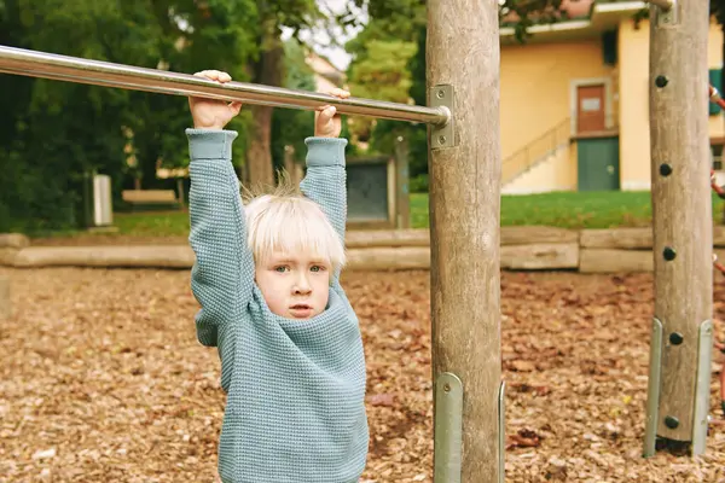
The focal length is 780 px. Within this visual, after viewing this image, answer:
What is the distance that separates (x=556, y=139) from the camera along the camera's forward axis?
20.2 meters

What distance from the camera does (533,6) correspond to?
820 cm

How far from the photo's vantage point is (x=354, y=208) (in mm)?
9438

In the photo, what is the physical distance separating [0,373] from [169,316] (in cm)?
156

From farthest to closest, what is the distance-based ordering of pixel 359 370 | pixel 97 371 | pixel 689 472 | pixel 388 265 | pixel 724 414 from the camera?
pixel 388 265 → pixel 97 371 → pixel 724 414 → pixel 689 472 → pixel 359 370

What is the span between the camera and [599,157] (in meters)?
19.1

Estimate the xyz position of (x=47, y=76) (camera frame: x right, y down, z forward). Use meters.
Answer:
(-0.58, -0.31, 1.44)

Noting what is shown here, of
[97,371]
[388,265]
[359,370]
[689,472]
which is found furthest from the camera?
[388,265]

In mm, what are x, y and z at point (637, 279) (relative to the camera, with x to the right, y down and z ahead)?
(2174, 301, 6148)

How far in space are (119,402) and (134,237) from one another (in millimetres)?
7921

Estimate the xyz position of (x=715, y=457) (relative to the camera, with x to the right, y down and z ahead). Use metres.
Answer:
(1.32, 0.81, 2.91)

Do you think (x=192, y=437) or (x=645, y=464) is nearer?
(x=645, y=464)

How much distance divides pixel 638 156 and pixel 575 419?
1623cm

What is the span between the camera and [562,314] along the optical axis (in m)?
5.41

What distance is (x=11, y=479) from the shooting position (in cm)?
303

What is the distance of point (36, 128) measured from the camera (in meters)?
13.8

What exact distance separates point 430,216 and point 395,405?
190 cm

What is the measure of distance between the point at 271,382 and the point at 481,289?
0.59 meters

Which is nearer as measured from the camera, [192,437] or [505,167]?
[192,437]

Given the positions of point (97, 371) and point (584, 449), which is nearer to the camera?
point (584, 449)

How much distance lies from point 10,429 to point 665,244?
295 centimetres

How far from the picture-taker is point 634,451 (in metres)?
3.03

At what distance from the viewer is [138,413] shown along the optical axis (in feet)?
12.4
